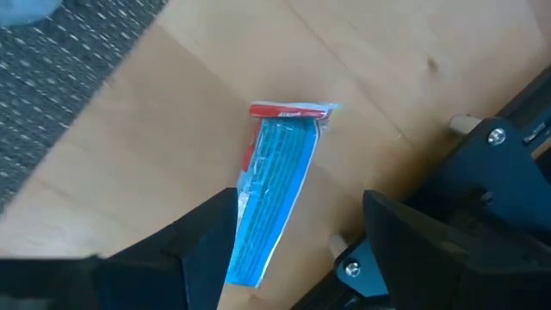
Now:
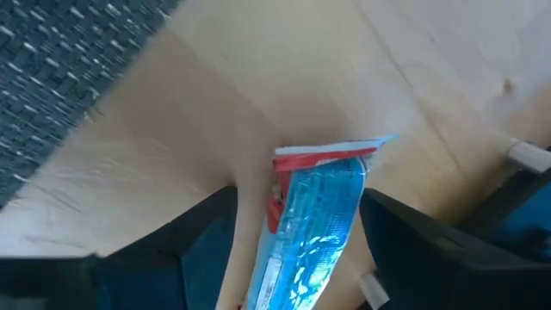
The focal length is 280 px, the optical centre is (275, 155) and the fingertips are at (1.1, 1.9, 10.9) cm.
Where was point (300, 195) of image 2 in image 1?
[266, 139]
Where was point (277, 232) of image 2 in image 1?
[248, 169]
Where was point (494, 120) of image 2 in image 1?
[428, 95]
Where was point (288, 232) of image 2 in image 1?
[256, 169]
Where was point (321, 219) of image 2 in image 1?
[281, 161]
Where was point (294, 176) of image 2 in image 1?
[263, 122]
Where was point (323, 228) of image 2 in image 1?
[282, 169]
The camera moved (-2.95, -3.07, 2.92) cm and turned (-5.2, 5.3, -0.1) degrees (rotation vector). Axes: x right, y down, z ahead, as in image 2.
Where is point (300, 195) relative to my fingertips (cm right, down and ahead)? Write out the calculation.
Same point in image 1: (266, 139)
Lens distortion: small
Corrected for the turn = (266, 139) rotated by (5.2, -5.3, 0.1) degrees = (240, 113)
Shift in y = 113 − 195 = -82 px
Pixels from centre = 113 − 155 = -42 px
Depth = (focal length × move down − pixels from centre × move ahead) ÷ shift = (280 × (-3.07) − (-42) × 2.92) ÷ (-82) = (-859.6 − (-122.64)) ÷ (-82) = -736.96 ÷ (-82) = 9.0 cm
Right of the camera = (x − centre x) × depth ÷ focal length = (300 − 275) × 9.0 ÷ 280 = 0.8 cm
Down from the camera = (y − centre y) × depth ÷ focal length = (195 − 155) × 9.0 ÷ 280 = 1.3 cm
Offset = (right, down, depth) − fingertips = (0.8, 1.3, 9.0) − (1.1, 1.9, 10.9) = (-0.3, -0.6, -1.9) cm
Would closing now pinch that exact spot? maybe
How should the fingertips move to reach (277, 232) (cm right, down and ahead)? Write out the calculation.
Same point in image 1: (248, 169)
Lens distortion: small
Corrected for the turn = (248, 169) rotated by (5.2, -5.3, 0.1) degrees = (222, 143)
Shift in y = 143 − 232 = -89 px
Pixels from centre = 143 − 155 = -12 px
Depth = (focal length × move down − pixels from centre × move ahead) ÷ shift = (280 × (-3.07) − (-12) × 2.92) ÷ (-89) = (-859.6 − (-35.04)) ÷ (-89) = -824.56 ÷ (-89) = 9.3 cm
Right of the camera = (x − centre x) × depth ÷ focal length = (277 − 275) × 9.3 ÷ 280 = 0.1 cm
Down from the camera = (y − centre y) × depth ÷ focal length = (232 − 155) × 9.3 ÷ 280 = 2.6 cm
Offset = (right, down, depth) − fingertips = (0.1, 2.6, 9.3) − (1.1, 1.9, 10.9) = (-1.0, 0.7, -1.6) cm
Would closing now pinch that exact spot? yes
